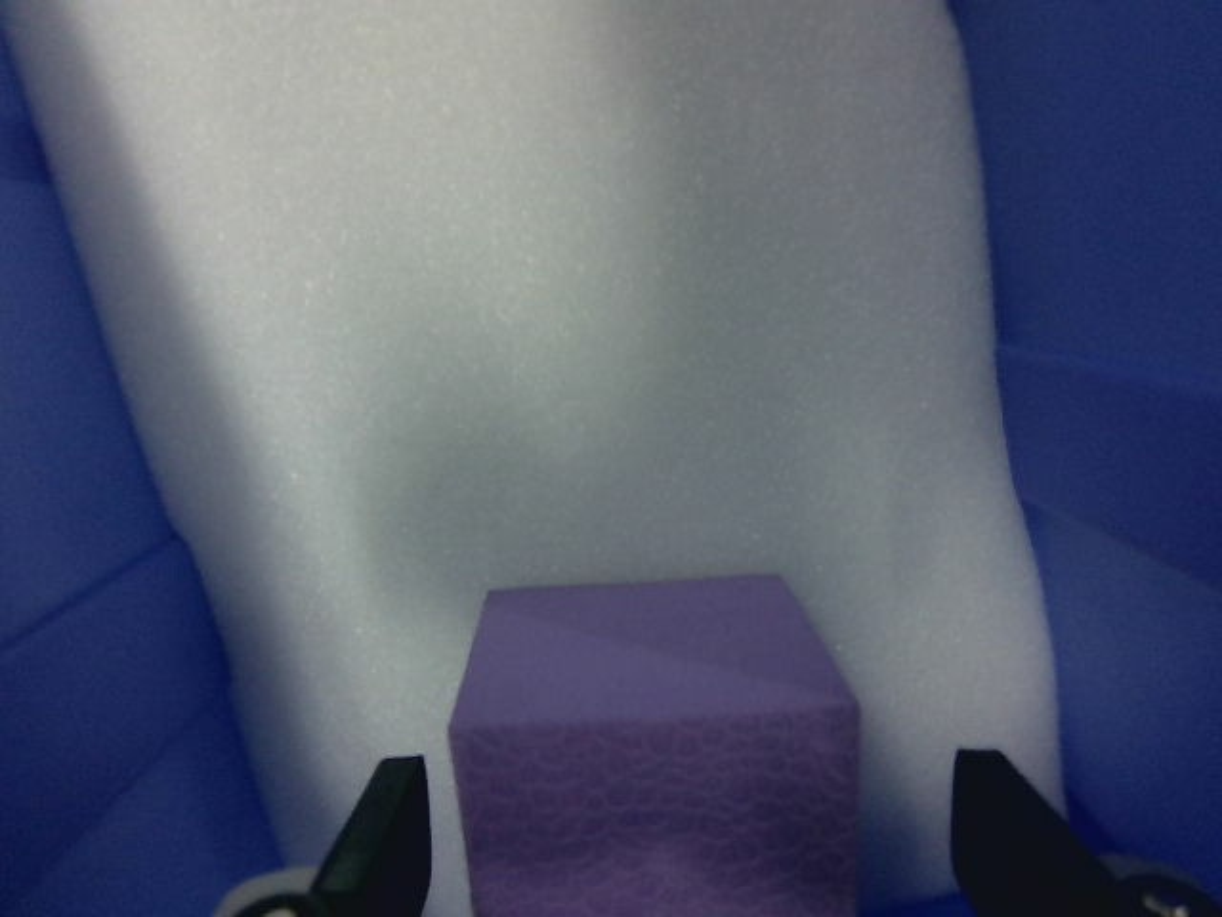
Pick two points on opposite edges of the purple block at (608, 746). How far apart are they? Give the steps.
True size ≈ 6.2 cm
Edges: (451, 746), (858, 746)
Size in the image = 858 − 451 = 407 px
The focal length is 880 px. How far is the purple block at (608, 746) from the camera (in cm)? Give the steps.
Depth = focal length × true size / size in the image = 880 × 6.2 / 407 = 13.4 cm
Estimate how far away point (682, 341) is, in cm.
17.5
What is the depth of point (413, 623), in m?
0.184
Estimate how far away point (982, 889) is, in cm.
13.0
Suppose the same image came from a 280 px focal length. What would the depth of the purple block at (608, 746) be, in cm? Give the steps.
Depth = focal length × true size / size in the image = 280 × 6.2 / 407 = 4.3 cm
